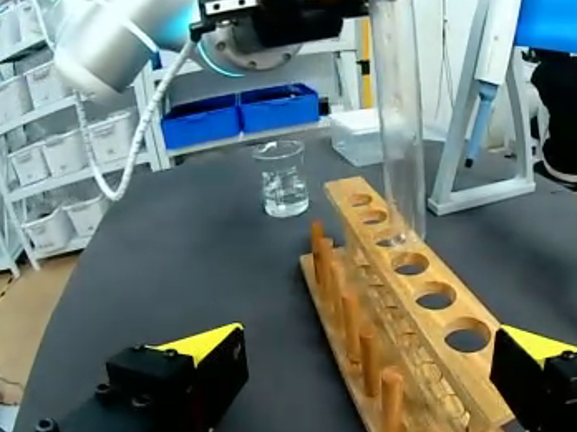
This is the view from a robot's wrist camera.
Operator: The pipette at pixel <493, 30> is how far from the camera?
(a) 24.4 centimetres
(b) 11.8 centimetres
(c) 5.7 centimetres
(d) 50.7 centimetres
Robot: a
Operator: In this picture, how far from the camera is pixel <237, 158>?
(a) 69.3 centimetres
(b) 135.4 centimetres
(c) 35.5 centimetres
Robot: a
Operator: Which of pixel <329, 416> or the wooden rack at pixel <407, 318> is the shorter distance from the camera?
(a) the wooden rack at pixel <407, 318>
(b) pixel <329, 416>
Robot: a
Operator: Tell me: pixel <388, 270> or pixel <179, 115>, which is nearer the camera?
(a) pixel <388, 270>
(b) pixel <179, 115>
Robot: a
